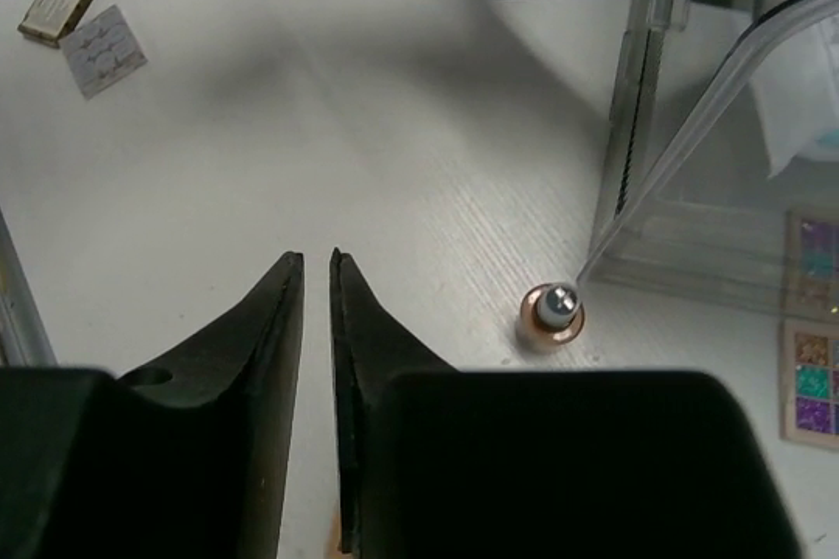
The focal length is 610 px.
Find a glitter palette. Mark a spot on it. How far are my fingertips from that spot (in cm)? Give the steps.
Where the fingertips would meet: pixel (316, 268), depth ≈ 14.9 cm
Glitter palette: pixel (810, 362), depth ≈ 36.2 cm
Forward = object depth - fingertip depth = 36.2 - 14.9 = 21.3 cm
Right of the fingertips ≈ 28.8 cm
Down from the fingertips ≈ 8.1 cm
Total distance = √(forward² + right² + down²) = √(21.3² + 28.8² + 8.1²) = 36.7 cm
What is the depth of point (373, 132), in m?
0.480
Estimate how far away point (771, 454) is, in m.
0.353
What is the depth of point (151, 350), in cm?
45.6
